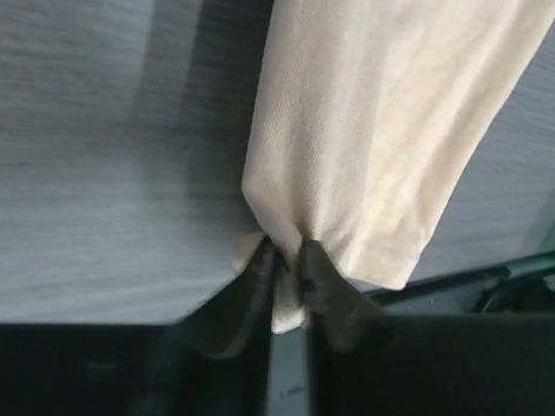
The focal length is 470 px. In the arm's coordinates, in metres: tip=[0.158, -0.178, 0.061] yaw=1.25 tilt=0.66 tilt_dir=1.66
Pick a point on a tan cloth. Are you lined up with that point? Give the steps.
Tan cloth: pixel (396, 79)
Where the gripper would land, going straight down: (281, 235)
Gap right in the picture ≈ 0.092 m
Gap up in the picture ≈ 0.018 m
Picture right, in the arm's axes = (cos(yaw), sin(yaw)) = (cos(1.25), sin(1.25)) = (0.315, 0.949)
Picture up, in the arm's axes = (-sin(yaw), cos(yaw)) = (-0.949, 0.315)
Move = gap right * picture right + gap up * picture up = 0.092 * (0.315, 0.949) + 0.018 * (-0.949, 0.315) = (0.012, 0.093) m
Goal = tip + move = (0.158, -0.178) + (0.012, 0.093) = (0.170, -0.085) m
Length of the move = sqrt(0.012^2 + 0.093^2) = 0.094 m
Lined up (within 0.02 m)? 0.094 >= 0.02, so no
